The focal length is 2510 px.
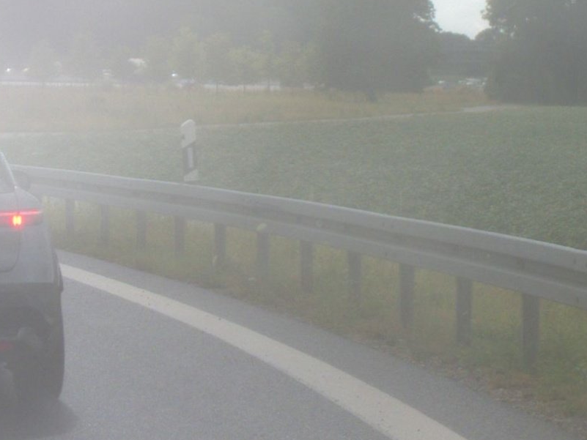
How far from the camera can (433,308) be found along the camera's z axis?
17053 mm

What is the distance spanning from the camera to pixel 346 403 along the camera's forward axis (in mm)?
12886

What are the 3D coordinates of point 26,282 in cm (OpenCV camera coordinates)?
(-127, 29, 1189)

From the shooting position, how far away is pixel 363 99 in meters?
22.7

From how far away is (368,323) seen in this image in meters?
17.2

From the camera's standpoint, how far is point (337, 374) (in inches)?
559

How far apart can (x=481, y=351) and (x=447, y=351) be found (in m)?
0.37

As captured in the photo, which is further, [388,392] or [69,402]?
[388,392]

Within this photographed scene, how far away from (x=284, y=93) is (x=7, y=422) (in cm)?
1119

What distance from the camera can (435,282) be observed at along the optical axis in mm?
16915

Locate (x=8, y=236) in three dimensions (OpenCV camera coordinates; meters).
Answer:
(-1.35, 0.08, 11.88)

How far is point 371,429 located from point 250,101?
11.2 meters

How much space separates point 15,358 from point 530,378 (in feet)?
11.6

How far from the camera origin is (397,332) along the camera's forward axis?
1674 cm

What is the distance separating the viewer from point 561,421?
40.6 ft

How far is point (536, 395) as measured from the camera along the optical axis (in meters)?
13.5

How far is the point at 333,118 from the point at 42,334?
10991mm

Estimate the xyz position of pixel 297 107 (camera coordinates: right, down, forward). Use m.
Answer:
(0.04, -1.01, 22.66)

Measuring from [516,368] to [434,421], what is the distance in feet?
6.59
